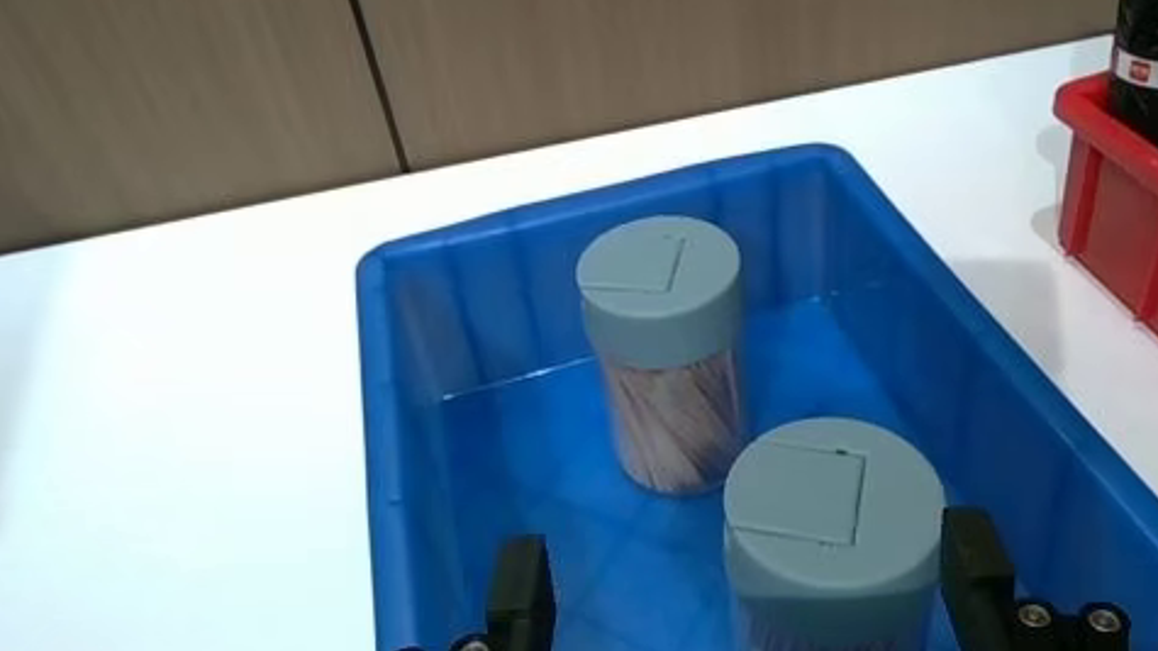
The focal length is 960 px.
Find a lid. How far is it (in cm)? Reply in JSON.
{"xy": [657, 276], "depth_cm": 27.6}
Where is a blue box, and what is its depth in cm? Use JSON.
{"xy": [488, 427], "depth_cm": 34.2}
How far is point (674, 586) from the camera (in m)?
0.29
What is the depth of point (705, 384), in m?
0.28
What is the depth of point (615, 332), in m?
0.27
